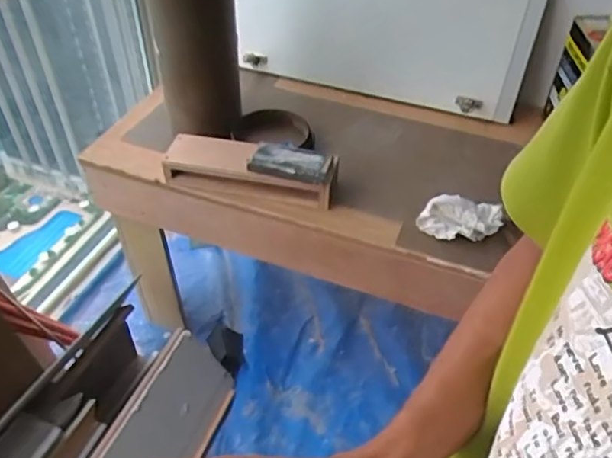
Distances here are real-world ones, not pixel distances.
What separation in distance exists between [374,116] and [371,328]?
648 mm

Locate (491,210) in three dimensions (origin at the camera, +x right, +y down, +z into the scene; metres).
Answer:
(0.344, -0.034, 1.030)

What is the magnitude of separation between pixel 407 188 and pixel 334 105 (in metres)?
0.35

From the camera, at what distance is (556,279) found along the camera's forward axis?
10.54 inches

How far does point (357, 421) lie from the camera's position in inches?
57.02

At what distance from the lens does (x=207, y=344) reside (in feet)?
5.15

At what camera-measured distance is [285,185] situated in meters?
1.09

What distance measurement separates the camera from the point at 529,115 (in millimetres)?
1356

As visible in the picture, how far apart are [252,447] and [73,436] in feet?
1.41

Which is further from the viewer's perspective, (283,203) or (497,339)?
(283,203)

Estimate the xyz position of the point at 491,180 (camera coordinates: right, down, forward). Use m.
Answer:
(0.411, -0.108, 1.226)

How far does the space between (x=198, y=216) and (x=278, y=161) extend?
227 mm

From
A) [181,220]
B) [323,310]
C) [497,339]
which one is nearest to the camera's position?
[497,339]

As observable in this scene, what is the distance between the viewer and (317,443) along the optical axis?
4.595 feet

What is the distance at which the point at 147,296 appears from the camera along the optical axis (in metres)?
1.46

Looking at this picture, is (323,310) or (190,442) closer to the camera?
(190,442)

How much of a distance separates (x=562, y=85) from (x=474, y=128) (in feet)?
0.72

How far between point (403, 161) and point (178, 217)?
1.686 feet

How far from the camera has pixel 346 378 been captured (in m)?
1.53

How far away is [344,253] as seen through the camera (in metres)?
1.08

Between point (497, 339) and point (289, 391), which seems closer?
point (497, 339)

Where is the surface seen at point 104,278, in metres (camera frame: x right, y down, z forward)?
(-0.633, 0.156, 1.732)

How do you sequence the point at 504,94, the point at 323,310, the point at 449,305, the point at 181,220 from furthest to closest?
the point at 323,310 > the point at 504,94 > the point at 181,220 > the point at 449,305
